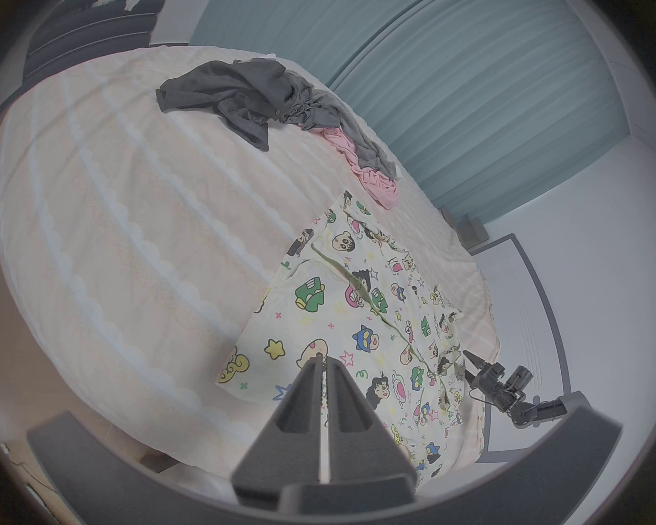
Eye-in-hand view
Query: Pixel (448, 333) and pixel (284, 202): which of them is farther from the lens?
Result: Pixel (448, 333) is further away.
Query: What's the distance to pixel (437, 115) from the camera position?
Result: It's about 97.7 centimetres away.
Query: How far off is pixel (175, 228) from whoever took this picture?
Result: About 16.0 centimetres.
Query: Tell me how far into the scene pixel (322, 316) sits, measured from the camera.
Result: 23.7 centimetres or so.
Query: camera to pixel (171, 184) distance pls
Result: Maybe 17.0 centimetres.
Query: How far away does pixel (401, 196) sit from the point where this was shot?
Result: Roughly 72.6 centimetres from the viewpoint.
